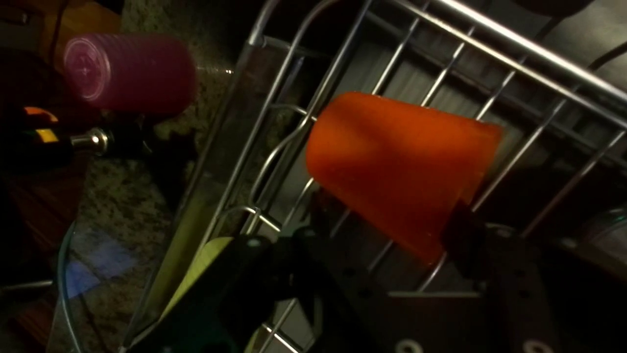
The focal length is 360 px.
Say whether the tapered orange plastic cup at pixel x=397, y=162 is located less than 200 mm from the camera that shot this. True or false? true
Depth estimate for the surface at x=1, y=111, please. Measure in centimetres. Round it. 21 cm
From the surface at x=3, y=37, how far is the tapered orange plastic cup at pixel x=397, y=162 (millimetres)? 1990 mm
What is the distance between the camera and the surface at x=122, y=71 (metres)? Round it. 0.28 m
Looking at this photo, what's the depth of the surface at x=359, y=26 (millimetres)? 234 mm
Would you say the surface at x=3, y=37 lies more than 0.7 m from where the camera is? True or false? true
